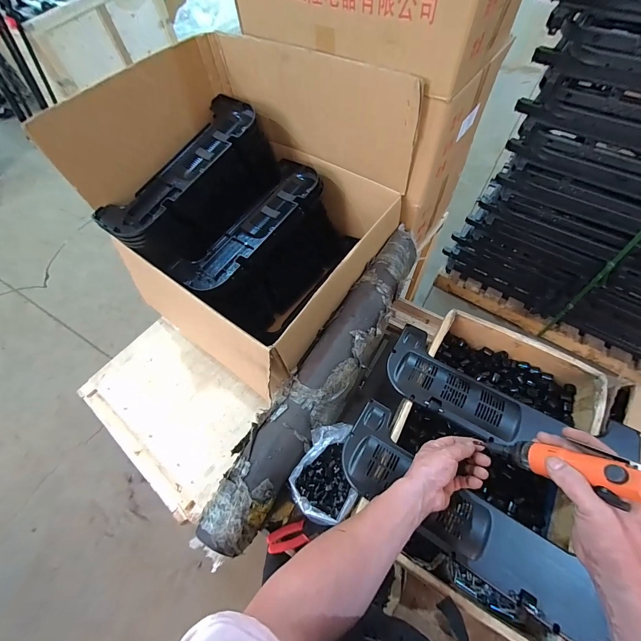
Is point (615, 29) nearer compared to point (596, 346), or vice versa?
point (615, 29)

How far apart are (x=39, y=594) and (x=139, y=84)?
182.7 cm

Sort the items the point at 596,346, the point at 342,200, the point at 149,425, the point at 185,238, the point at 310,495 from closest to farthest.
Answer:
the point at 310,495
the point at 185,238
the point at 149,425
the point at 342,200
the point at 596,346

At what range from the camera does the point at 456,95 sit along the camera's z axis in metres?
0.606

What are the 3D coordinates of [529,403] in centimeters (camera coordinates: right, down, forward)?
(48.0, 19.1, 70.8)

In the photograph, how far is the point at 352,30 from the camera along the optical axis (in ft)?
1.937

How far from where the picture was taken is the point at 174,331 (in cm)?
97.2

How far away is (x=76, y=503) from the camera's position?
4.525 ft

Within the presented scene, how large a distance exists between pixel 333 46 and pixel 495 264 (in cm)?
139.7

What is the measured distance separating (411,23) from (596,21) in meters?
0.647

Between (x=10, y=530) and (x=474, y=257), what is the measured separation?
258.7 centimetres

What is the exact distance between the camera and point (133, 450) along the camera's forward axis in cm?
83.3

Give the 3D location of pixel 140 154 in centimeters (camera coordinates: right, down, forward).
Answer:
(-45.0, -41.5, 76.9)

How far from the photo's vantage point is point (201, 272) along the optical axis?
0.765 metres

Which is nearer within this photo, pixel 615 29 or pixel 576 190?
pixel 615 29

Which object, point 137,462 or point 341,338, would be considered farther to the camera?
point 137,462

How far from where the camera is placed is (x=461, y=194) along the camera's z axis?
2.461 meters

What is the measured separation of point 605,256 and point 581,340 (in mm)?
538

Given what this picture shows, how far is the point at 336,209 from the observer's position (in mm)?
1003

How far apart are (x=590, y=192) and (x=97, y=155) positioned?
1450 millimetres

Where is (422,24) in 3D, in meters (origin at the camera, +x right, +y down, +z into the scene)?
(0.176, -0.508, 0.528)

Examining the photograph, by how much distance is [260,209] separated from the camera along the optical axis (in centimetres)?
85.5

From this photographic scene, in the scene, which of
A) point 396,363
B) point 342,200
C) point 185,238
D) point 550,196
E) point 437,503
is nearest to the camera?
point 437,503
